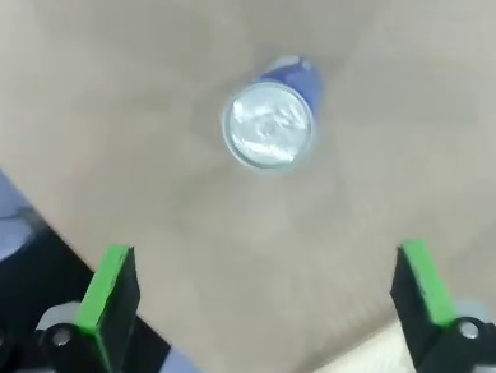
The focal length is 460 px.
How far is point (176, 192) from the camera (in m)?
0.423
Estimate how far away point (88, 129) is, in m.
0.428
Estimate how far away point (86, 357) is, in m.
0.087
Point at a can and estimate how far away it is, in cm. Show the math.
Position in the image: (267, 120)
Edge pixels: (248, 85), (311, 147)
Span in the image = sqrt((311 - 248)^2 + (147 - 85)^2) = 88 px
Physical span ≈ 4.9 cm
Distance from the camera = focal length * physical span / span in the image = 460 * 4.9 / 88 = 25.6 cm
